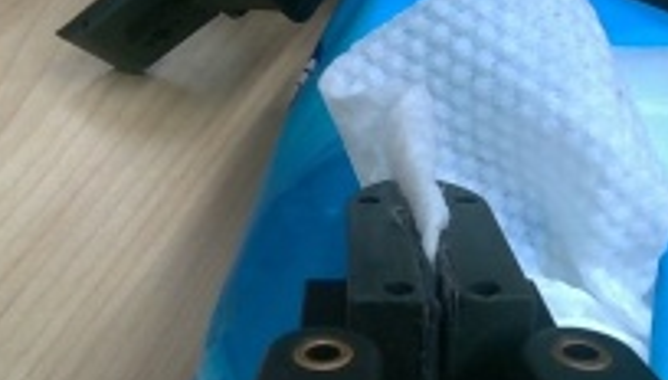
point (450, 289) depth (from camera) = 8.1 cm
real distance point (335, 257) to point (270, 325) = 1.4 cm
range to point (80, 286) = 18.2 cm
point (358, 93) depth (from camera) = 10.4 cm
point (76, 4) to point (80, 286) straight line = 9.6 cm
point (76, 4) camera distance = 22.8 cm
